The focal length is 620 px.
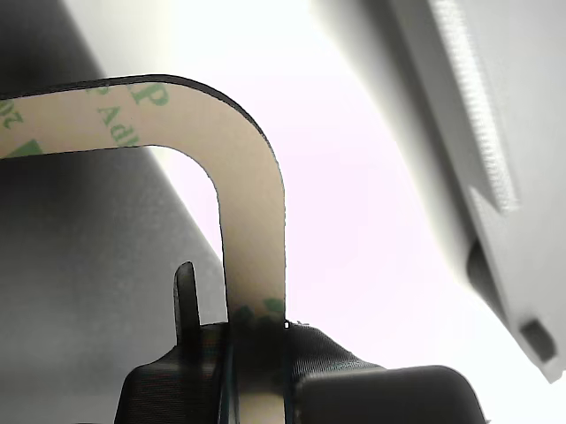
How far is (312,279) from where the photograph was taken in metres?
0.23

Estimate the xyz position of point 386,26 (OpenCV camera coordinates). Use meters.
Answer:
(0.031, -0.067, 0.193)

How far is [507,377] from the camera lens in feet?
0.91

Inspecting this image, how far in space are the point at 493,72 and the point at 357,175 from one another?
0.07m

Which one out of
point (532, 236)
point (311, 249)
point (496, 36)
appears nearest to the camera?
point (496, 36)

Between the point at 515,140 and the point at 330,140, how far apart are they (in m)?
0.07

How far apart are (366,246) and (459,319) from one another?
6.1 cm

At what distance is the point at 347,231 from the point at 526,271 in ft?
0.23

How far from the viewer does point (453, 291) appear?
0.25m

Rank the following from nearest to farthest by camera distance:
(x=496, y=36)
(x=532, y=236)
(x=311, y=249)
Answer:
(x=496, y=36) → (x=532, y=236) → (x=311, y=249)

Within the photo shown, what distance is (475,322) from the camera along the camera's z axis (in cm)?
25.7

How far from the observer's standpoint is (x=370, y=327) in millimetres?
247

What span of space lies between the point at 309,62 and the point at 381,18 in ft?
0.10

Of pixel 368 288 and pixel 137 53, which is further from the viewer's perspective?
pixel 368 288

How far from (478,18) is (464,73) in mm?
18

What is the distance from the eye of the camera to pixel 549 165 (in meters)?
0.17

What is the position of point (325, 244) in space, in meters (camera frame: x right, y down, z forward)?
(0.012, 0.007, 0.226)

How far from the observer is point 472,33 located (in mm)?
147

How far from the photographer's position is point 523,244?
18.0cm

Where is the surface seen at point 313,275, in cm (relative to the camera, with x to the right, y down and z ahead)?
(0.8, 1.8, 23.1)

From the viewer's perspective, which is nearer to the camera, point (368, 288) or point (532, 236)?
point (532, 236)

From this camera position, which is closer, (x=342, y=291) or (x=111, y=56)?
(x=111, y=56)

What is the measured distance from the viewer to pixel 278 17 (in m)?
0.18
